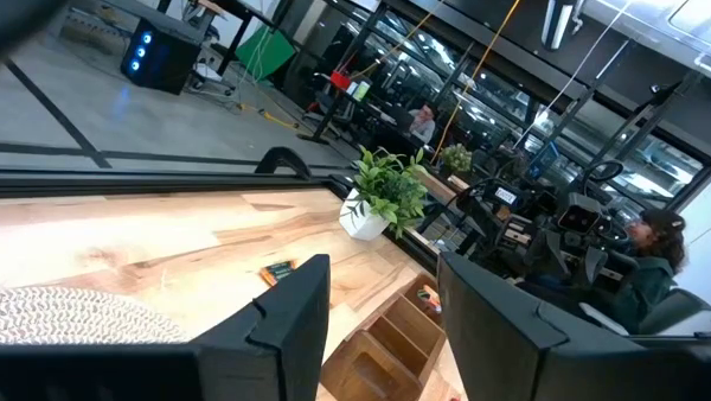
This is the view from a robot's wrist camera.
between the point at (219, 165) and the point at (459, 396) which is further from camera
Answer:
The point at (219, 165).
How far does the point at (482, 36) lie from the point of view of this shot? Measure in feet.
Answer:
About 11.6 ft.
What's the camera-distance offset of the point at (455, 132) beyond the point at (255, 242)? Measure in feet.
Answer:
About 10.5 ft.
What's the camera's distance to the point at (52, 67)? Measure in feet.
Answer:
About 8.0 ft.
